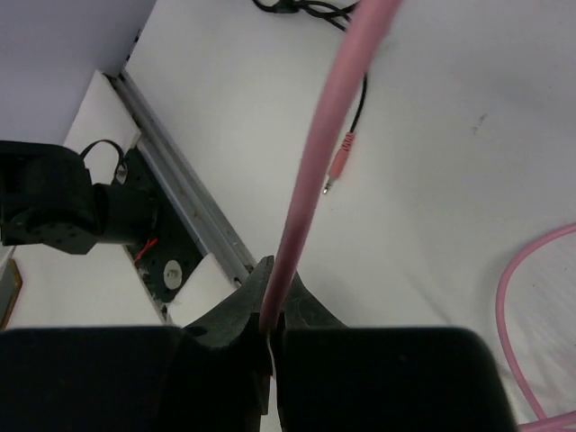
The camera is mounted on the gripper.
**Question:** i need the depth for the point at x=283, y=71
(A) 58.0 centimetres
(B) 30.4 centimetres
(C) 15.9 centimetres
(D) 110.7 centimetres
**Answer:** B

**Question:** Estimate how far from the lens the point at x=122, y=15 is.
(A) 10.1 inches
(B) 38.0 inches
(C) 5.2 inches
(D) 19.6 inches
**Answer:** D

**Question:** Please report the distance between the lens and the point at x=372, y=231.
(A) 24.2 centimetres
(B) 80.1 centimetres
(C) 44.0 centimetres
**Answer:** A

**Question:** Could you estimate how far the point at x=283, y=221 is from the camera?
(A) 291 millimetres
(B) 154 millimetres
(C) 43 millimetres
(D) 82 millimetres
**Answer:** A

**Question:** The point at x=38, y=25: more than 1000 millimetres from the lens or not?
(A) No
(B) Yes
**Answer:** A

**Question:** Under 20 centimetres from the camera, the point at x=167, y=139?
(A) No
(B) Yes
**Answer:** A

